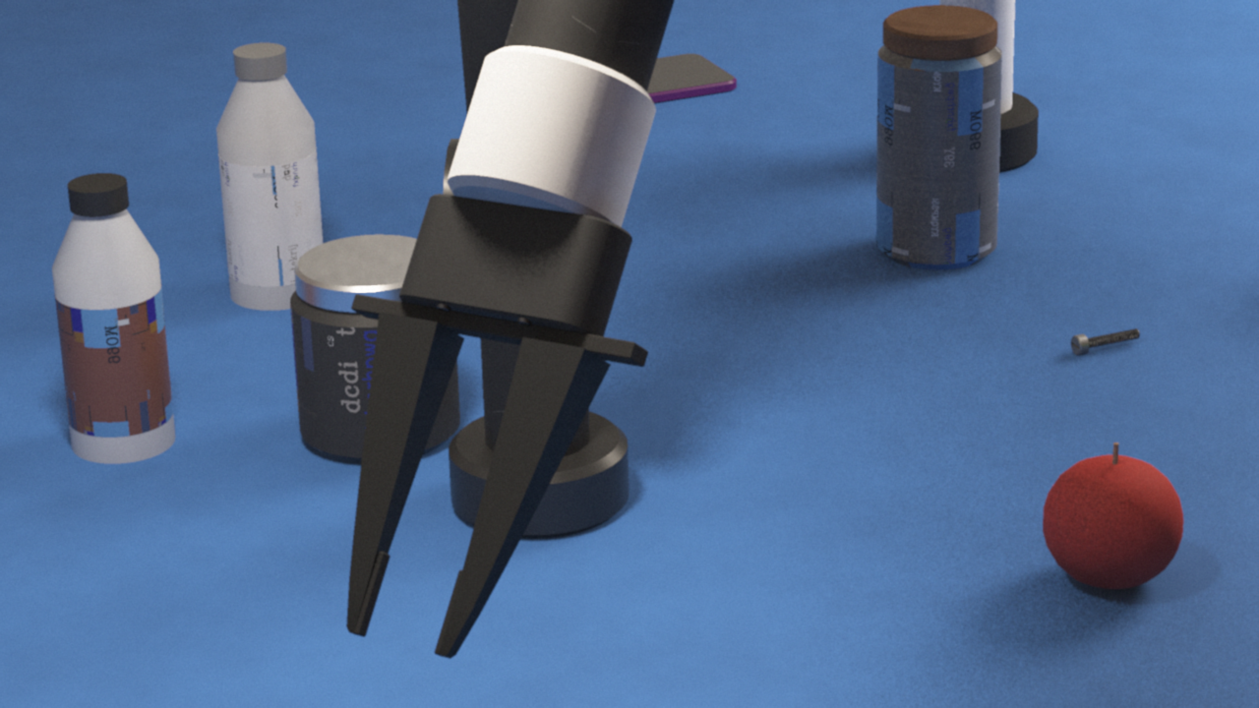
Question: in the picture how much farther away pixel (84, 173) is than the bolt located at (1086, 343)
(in centimetres) Roughly is fine.
Answer: 33 centimeters

Question: in the picture how much farther away the jar located at (938, 137) is than pixel (597, 445)
(in centimetres) Roughly is fine.
Answer: 26 centimeters

Question: How far into the scene is the bottle located at (267, 179), counting from the camera? (in centimetres) Roughly is fine.
Answer: 167 centimeters

Question: Depth to pixel (541, 22), please. (in centimetres) Roughly is fine.
Answer: 100 centimeters

